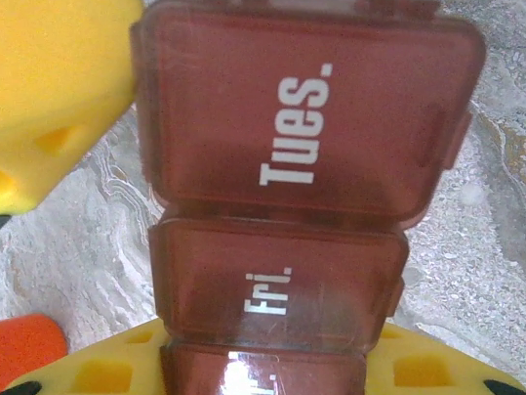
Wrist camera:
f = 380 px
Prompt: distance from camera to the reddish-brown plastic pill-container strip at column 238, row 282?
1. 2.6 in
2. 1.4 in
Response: 1.

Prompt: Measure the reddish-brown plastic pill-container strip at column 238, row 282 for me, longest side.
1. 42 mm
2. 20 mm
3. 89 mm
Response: 1.

